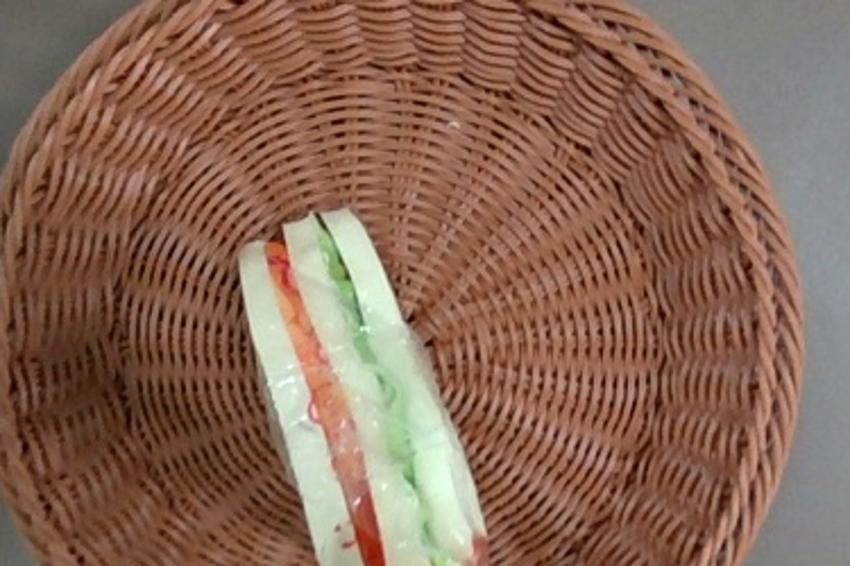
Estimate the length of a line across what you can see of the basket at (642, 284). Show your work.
True span ≈ 29.0 cm
Edges: (40, 561), (730, 118)
Apparent span = √((730 − 40)² + (561 − 118)²) = 820 px
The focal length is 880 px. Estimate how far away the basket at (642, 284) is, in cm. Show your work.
Depth = focal length × true span / apparent span = 880 × 29.0 / 820 = 31.1 cm
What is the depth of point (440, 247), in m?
0.332
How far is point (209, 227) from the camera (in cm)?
33.9
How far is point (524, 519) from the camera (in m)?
0.357
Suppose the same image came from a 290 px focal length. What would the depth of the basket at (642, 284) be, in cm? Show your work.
Depth = focal length × true span / apparent span = 290 × 29.0 / 820 = 10.3 cm
